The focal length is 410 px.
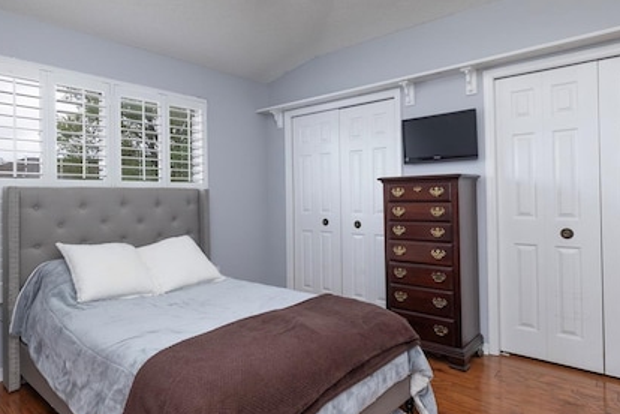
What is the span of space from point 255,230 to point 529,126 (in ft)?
8.85

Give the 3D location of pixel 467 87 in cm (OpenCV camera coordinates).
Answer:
(121, -93, 332)

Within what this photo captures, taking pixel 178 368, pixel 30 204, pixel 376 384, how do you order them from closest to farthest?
pixel 178 368
pixel 376 384
pixel 30 204

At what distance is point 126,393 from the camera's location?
5.11 ft

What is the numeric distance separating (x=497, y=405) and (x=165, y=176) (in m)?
2.97

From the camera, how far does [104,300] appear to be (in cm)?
238

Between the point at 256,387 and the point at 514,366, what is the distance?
237 centimetres

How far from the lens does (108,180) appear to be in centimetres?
315

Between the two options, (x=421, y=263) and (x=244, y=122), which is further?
(x=244, y=122)

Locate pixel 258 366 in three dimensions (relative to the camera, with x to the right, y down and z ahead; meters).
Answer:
(-0.21, 0.61, 1.56)

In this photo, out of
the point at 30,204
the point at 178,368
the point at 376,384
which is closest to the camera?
the point at 178,368

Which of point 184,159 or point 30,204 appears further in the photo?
point 184,159

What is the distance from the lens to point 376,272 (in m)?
3.86

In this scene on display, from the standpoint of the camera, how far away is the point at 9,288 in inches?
97.7

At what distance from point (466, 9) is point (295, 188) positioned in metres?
2.21

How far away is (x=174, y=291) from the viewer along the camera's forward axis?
2708 millimetres

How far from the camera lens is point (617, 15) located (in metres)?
2.79

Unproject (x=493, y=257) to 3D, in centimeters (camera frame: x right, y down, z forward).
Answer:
(138, 38, 332)

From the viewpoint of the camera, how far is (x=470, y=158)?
11.1 ft

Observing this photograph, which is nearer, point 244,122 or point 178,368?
point 178,368

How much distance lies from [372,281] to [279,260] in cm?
114

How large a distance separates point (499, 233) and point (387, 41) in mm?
1879

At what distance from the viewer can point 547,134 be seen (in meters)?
3.11
